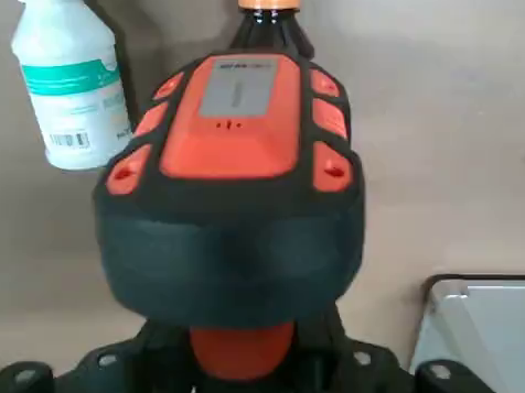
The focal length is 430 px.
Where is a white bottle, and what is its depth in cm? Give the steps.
Position in the image: (61, 45)
Edges: (21, 66), (114, 50)
Apparent size = sqrt((114 - 21)**2 + (66 - 50)**2) = 94 px
Physical size ~ 4.2 cm
Distance from the camera = focal length * physical size / apparent size = 430 * 4.2 / 94 = 19.2 cm
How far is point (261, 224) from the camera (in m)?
0.074
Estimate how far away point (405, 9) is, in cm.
22.1
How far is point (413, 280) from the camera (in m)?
0.311
